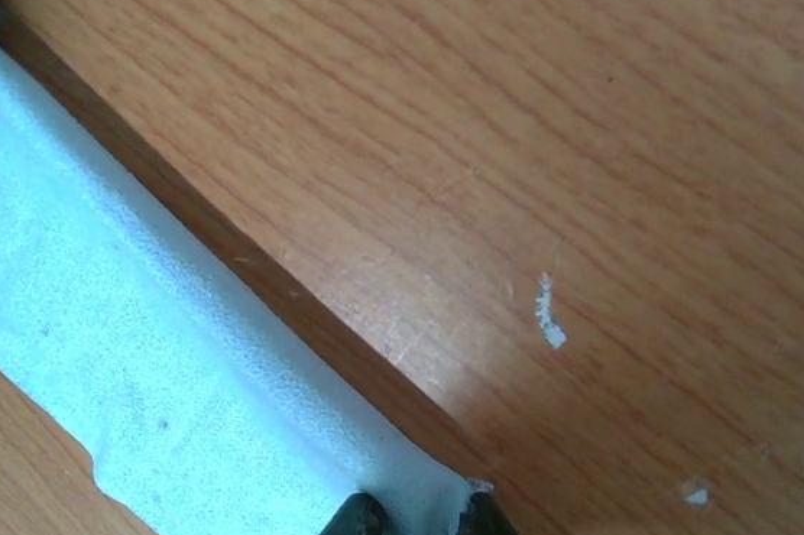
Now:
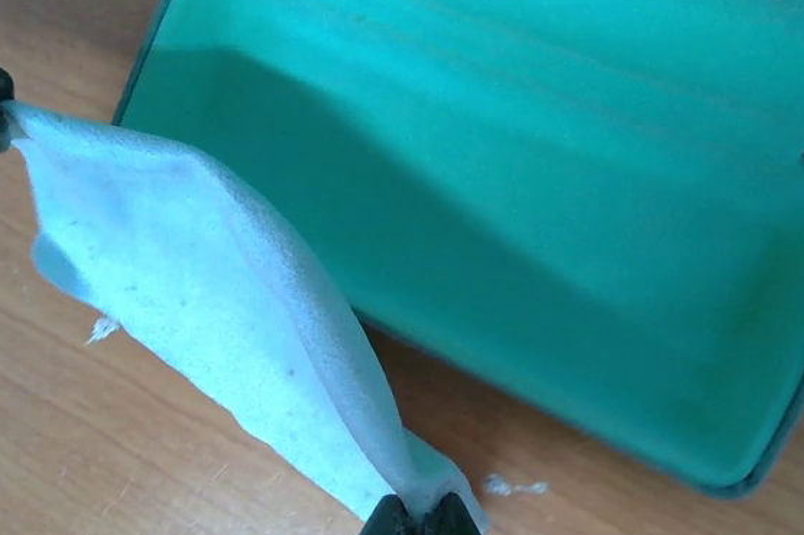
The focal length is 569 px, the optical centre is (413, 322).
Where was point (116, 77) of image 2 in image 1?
out of view
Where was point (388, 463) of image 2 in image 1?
moved
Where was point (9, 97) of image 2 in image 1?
moved
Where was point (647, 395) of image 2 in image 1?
out of view
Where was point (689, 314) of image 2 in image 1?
out of view
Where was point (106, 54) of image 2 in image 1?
out of view
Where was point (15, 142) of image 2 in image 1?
moved
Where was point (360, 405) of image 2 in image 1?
moved
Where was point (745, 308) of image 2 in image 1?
out of view
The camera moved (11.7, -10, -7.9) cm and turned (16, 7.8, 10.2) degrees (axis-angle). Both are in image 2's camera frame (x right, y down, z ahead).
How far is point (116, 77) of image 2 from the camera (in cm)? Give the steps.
Match in image 1: out of view, so can't triangulate
Depth ≈ 15.5 cm
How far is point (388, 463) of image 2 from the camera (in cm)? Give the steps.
Match in image 1: it moved, so can't triangulate
Depth ≈ 8.8 cm
